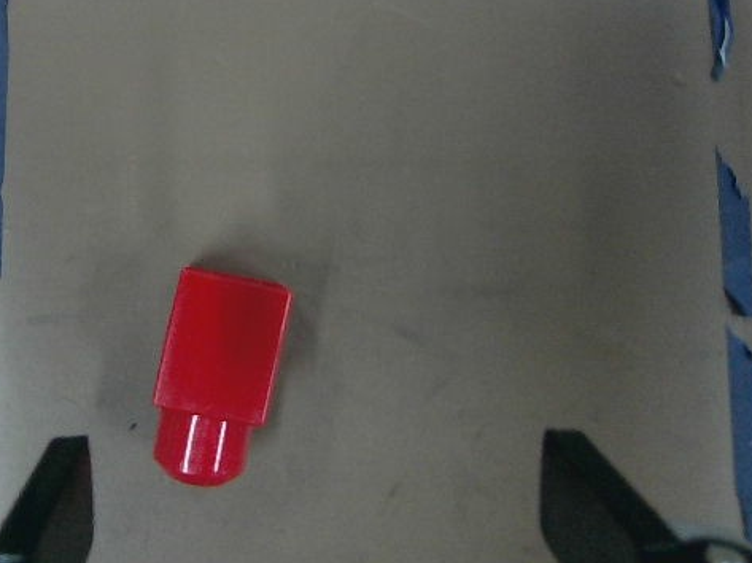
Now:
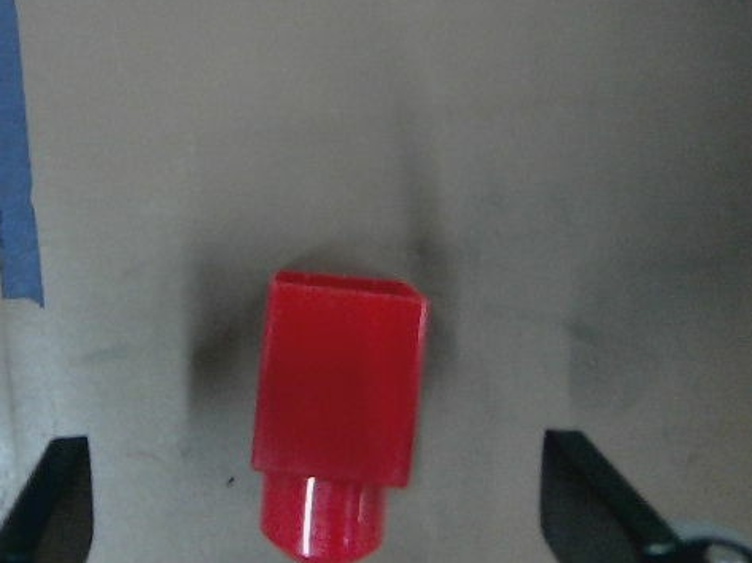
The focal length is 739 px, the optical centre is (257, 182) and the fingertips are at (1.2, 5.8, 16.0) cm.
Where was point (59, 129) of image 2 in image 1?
[31, 140]
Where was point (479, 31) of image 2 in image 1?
[357, 106]
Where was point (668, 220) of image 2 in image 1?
[478, 258]
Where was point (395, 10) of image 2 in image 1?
[298, 82]
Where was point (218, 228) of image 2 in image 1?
[146, 229]
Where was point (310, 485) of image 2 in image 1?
[194, 421]
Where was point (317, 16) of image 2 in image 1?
[240, 79]
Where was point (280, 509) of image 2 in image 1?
[170, 438]
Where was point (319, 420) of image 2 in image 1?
[206, 372]
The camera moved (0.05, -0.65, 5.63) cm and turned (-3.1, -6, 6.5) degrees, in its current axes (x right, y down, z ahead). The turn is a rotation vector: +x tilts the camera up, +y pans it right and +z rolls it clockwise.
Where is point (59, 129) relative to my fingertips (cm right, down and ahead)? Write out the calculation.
In image 1: (31, 140)
Lens distortion: small
Without the rotation = (31, 140) rotated by (3.1, 6, -6.5) degrees = (107, 122)
Disparity in x = 107 − 59 = 48 px
Pixels from centre = 107 − 257 = -150 px
Depth = (focal length × move right − pixels from centre × move ahead) / disparity = (739 × 0.05 − (-150) × 5.63) / 48 = (36.95 − (-844.5)) / 48 = 881.45 / 48 = 18.4 cm
Right of the camera = (x − centre x) × depth / focal length = (59 − 257) × 18.4 / 739 = -4.9 cm
Down from the camera = (y − centre y) × depth / focal length = (129 − 182) × 18.4 / 739 = -1.3 cm
From the fingertips = (right, down, depth) − fingertips = (-4.9, -1.3, 18.4) − (1.2, 5.8, 16.0) = (-6.1, -7.1, 2.4) cm
If I closed now, would that point be between the fingertips? no
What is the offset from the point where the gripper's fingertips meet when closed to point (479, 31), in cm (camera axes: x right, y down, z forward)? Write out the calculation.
In image 1: (357, 106)
Lens distortion: small
Without the rotation = (357, 106) rotated by (3.1, 6, -6.5) degrees = (426, 48)
Disparity in x = 426 − 479 = -53 px
Pixels from centre = 426 − 257 = 169 px
Depth = (focal length × move right − pixels from centre × move ahead) / disparity = (739 × 0.05 − 169 × 5.63) / (-53) = (36.95 − 951.47) / (-53) = -914.52 / (-53) = 17.3 cm
Right of the camera = (x − centre x) × depth / focal length = (479 − 257) × 17.3 / 739 = 5.2 cm
Down from the camera = (y − centre y) × depth / focal length = (31 − 182) × 17.3 / 739 = -3.5 cm
From the fingertips = (right, down, depth) − fingertips = (5.2, -3.5, 17.3) − (1.2, 5.8, 16.0) = (4.0, -9.3, 1.3) cm
If I closed now, would that point be between the fingertips? no
